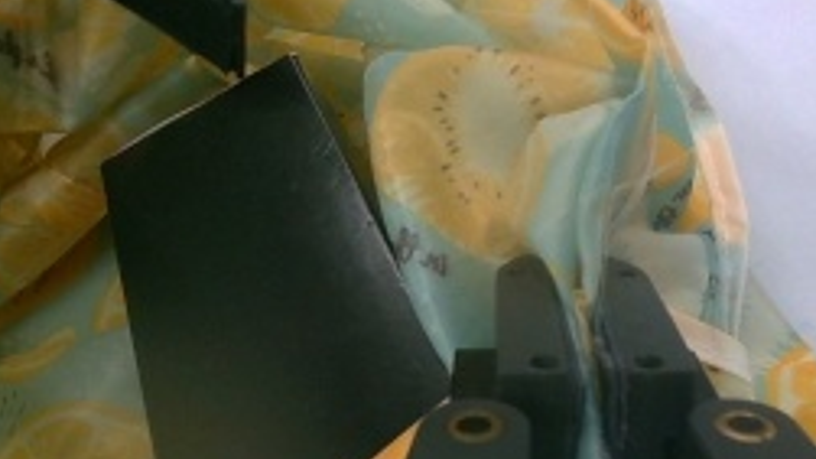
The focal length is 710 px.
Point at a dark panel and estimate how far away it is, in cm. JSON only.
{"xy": [255, 304], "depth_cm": 11.1}
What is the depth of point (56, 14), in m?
0.177
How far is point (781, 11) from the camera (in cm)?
22.2
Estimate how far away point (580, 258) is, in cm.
9.6
